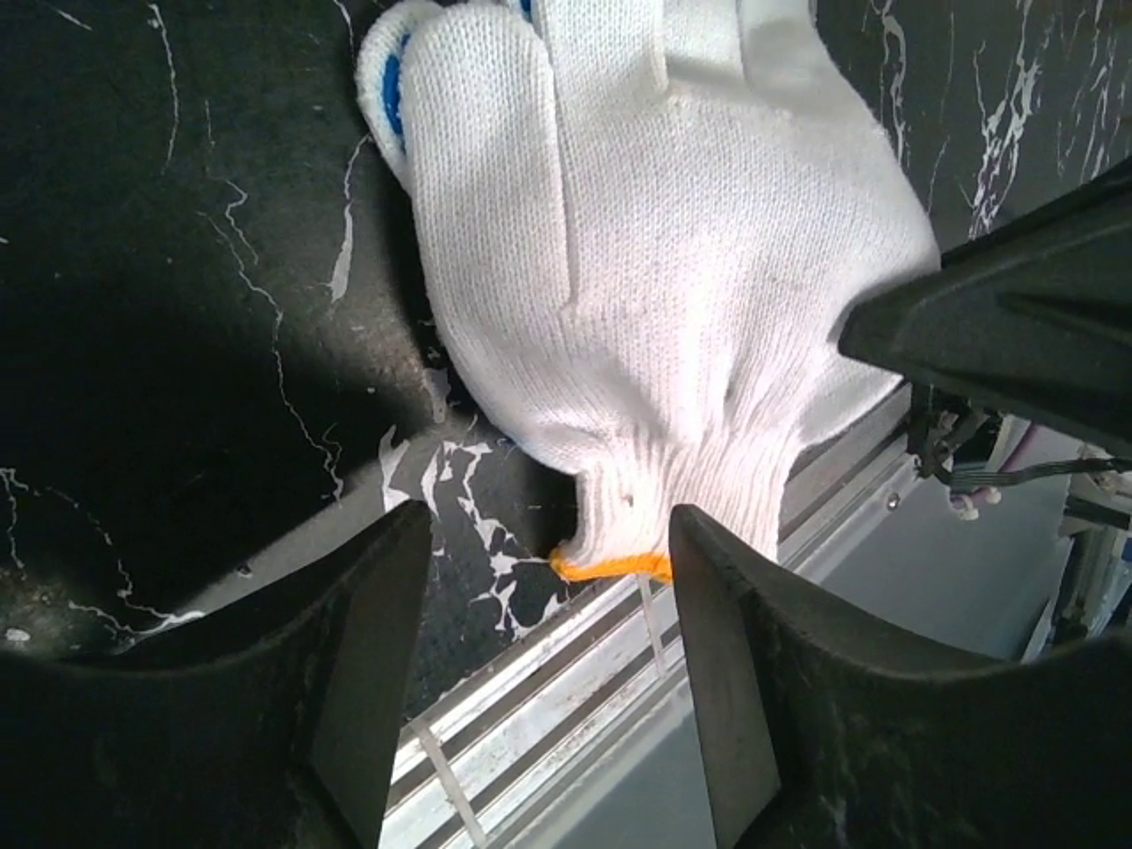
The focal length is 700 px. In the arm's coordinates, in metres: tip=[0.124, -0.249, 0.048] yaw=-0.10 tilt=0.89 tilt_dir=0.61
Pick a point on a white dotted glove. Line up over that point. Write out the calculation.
White dotted glove: at (658, 213)
Going straight down, the gripper lands at: (447, 467)
Error right in the image ~ 0.027 m
Error up in the image ~ 0.062 m
Image right, in the arm's axes = (cos(yaw), sin(yaw)) = (cos(-0.10), sin(-0.10)) = (0.995, -0.100)
Image up, in the arm's axes = (-sin(yaw), cos(yaw)) = (0.100, 0.995)
Move = error right * image right + error up * image up = 0.027 * (0.995, -0.100) + 0.062 * (0.100, 0.995) = (0.033, 0.059) m
Goal = tip + move = (0.124, -0.249) + (0.033, 0.059) = (0.157, -0.190) m
Length of the move = sqrt(0.033**2 + 0.059**2) = 0.068 m
Already lined up (within 0.02 m)? 0.068 >= 0.02, so no
